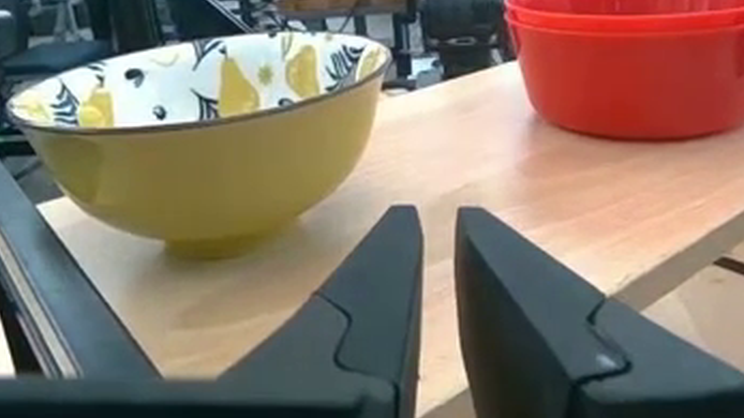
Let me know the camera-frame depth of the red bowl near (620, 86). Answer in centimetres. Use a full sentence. The camera is separated from the red bowl near (620, 86) by 27.1 cm.
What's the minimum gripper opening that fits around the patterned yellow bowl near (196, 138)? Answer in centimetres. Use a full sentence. A gripper closing on the patterned yellow bowl near (196, 138) needs an opening of about 8.9 cm.
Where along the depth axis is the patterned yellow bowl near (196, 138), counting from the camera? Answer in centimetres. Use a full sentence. The patterned yellow bowl near (196, 138) is at a depth of 17.1 cm.
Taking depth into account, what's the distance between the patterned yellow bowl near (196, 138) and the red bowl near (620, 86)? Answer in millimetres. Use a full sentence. Going straight from the patterned yellow bowl near (196, 138) to the red bowl near (620, 86) covers 172 mm.
